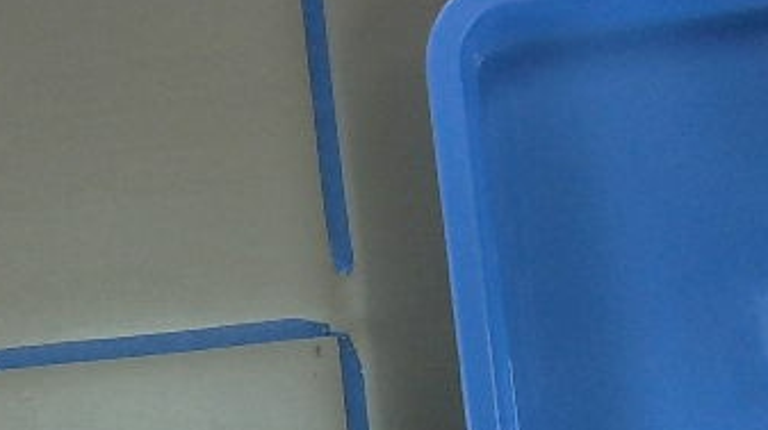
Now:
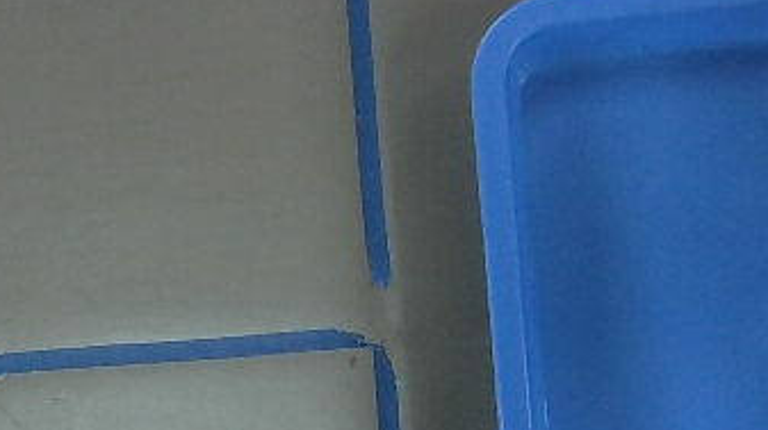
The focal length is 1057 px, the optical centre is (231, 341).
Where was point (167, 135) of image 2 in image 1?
[123, 126]
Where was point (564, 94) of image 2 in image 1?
[523, 72]
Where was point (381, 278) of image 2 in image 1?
[344, 266]
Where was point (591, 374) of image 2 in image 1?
[559, 356]
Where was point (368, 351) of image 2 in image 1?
[333, 340]
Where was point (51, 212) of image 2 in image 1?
[8, 209]
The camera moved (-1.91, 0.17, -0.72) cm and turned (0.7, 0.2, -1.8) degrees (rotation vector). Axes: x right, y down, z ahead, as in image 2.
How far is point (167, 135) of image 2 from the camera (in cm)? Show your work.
Match in image 1: (123, 126)
Lens distortion: small
With the camera's turn undone = (123, 126) rotated by (-0.7, -0.2, 1.8) degrees = (126, 136)
Parallax in x = 126 - 167 = -41 px
Pixels from centre = 126 - 231 = -105 px
Depth = (focal length × move right - pixels from centre × move ahead) / parallax = (1057 × (-1.91) - (-105) × (-0.72)) / (-41) = (-2018.87 - 75.6) / (-41) = -2094.47 / (-41) = 51.1 cm
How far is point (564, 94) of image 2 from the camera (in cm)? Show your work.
Match in image 1: (523, 72)
Lens distortion: small
With the camera's turn undone = (523, 72) rotated by (-0.7, -0.2, 1.8) degrees = (526, 95)
Parallax in x = 526 - 564 = -38 px
Pixels from centre = 526 - 231 = 295 px
Depth = (focal length × move right - pixels from centre × move ahead) / parallax = (1057 × (-1.91) - 295 × (-0.72)) / (-38) = (-2018.87 - (-212.4)) / (-38) = -1806.47 / (-38) = 47.5 cm
